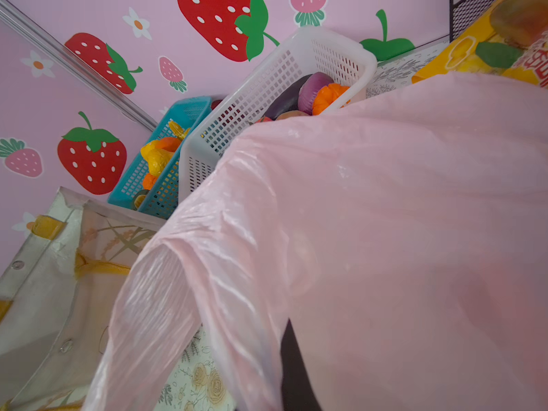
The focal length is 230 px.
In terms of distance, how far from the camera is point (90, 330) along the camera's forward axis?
0.993ft

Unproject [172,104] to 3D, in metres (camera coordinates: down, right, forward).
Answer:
(-0.298, -0.317, 0.723)

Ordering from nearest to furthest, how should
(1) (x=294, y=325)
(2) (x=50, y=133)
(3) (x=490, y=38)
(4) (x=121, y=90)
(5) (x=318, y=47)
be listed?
(1) (x=294, y=325), (3) (x=490, y=38), (5) (x=318, y=47), (2) (x=50, y=133), (4) (x=121, y=90)

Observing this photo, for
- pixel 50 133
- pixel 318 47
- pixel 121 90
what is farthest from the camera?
pixel 121 90

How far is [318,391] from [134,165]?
0.745m

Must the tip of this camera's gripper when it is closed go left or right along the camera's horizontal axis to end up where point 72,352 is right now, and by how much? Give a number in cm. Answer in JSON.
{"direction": "left", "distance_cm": 24.1}

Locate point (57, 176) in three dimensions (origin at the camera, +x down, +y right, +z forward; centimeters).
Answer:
(-7.3, -59.0, 63.8)

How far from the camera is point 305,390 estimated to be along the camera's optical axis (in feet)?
0.200

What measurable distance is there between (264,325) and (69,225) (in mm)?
483

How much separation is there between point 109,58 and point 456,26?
0.786 metres

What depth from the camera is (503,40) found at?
21.1 centimetres

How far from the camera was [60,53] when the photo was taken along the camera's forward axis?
25.04 inches

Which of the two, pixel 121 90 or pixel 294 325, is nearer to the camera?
pixel 294 325

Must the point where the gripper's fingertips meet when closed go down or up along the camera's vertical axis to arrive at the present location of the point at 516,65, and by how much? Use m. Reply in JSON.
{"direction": "up", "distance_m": 0.159}

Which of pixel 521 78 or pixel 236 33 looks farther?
pixel 236 33

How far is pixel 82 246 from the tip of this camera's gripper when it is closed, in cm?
31.9

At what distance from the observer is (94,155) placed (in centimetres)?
70.4

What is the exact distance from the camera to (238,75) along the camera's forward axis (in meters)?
0.571

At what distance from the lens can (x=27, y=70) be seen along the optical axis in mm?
601

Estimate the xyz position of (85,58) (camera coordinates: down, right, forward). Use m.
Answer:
(-0.393, -0.536, 0.656)

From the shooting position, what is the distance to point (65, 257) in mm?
427

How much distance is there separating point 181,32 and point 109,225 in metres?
0.433

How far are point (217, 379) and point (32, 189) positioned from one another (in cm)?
65.8

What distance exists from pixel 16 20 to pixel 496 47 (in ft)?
3.184

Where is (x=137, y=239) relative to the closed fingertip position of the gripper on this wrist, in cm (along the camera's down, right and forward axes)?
(0.2, -21.7, 27.6)

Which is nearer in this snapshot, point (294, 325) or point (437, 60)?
point (294, 325)

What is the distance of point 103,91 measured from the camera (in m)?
0.714
